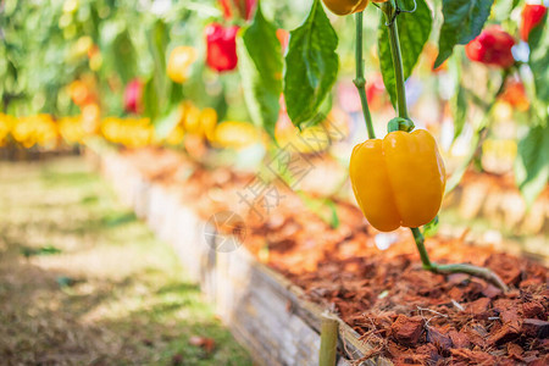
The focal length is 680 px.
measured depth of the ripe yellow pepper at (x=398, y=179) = 67.1 centimeters
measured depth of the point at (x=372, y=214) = 69.0 centimeters
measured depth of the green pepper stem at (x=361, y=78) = 74.7 centimeters
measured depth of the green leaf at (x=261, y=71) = 81.3 centimeters
